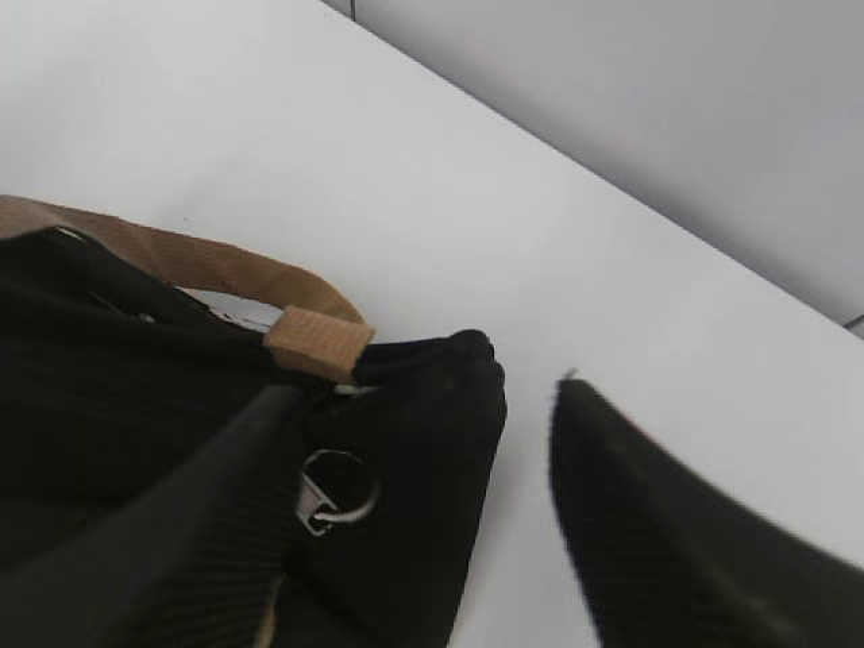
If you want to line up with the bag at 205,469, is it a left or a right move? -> left
